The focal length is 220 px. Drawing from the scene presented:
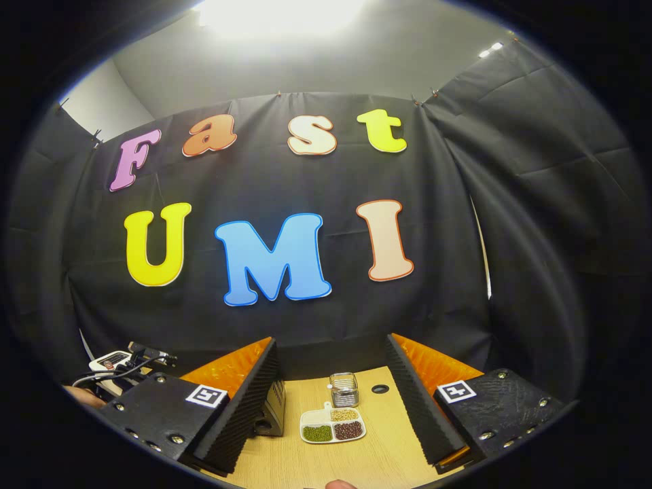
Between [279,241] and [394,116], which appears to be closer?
[279,241]

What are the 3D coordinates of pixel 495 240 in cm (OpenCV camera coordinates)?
(60.1, -2.2, 61.3)

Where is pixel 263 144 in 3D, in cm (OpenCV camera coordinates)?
(-22.7, -41.8, 71.0)

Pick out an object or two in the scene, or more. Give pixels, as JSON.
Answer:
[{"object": "small glass jar", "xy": [342, 388]}]

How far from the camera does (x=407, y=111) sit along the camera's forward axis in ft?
2.77

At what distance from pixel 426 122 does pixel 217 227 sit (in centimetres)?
103.1

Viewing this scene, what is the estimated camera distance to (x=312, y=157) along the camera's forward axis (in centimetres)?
73.2

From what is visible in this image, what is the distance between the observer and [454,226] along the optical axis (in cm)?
73.0

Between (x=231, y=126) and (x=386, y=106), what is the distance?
70.4 centimetres

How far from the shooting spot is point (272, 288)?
2.142 feet

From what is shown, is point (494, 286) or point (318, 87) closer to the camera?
point (494, 286)

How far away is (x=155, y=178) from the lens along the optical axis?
0.63m

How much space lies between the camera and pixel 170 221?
63.1 centimetres

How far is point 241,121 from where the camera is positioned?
0.71 metres

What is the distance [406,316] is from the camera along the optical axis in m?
0.72

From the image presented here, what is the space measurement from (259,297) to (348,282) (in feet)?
0.95

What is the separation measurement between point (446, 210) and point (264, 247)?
2.215 feet

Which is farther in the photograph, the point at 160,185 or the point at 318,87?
the point at 318,87
